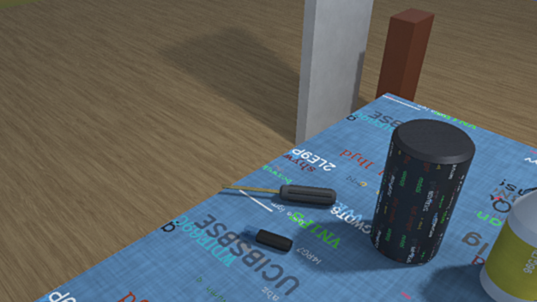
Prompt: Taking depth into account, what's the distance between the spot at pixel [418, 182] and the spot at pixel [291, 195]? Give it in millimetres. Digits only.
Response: 151

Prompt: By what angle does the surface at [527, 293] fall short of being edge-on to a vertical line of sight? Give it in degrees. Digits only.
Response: 0

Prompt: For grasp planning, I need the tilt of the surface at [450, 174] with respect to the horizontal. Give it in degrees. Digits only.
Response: 90

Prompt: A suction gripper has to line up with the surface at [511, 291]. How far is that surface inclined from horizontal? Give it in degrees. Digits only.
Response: 90

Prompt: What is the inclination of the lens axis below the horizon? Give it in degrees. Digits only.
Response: 34

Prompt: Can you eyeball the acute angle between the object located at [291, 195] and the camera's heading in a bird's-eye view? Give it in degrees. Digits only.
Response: 83

